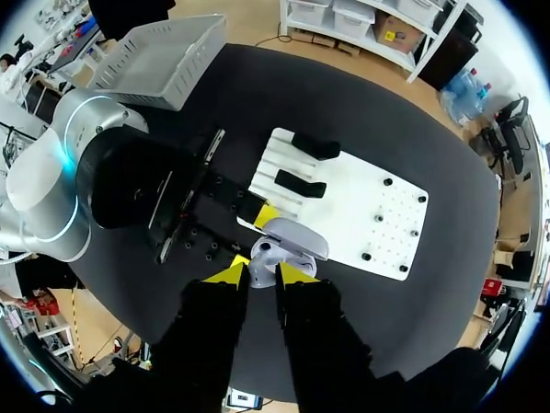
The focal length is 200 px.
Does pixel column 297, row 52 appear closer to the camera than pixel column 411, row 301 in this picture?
Nope
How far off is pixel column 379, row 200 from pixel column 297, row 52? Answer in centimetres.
144.5 centimetres
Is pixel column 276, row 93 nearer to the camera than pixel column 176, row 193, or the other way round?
Pixel column 176, row 193
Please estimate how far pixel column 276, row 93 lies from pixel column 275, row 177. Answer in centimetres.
15.8 centimetres
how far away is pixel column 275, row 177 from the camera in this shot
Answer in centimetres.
27.8 centimetres
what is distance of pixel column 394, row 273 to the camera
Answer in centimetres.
26.0 centimetres
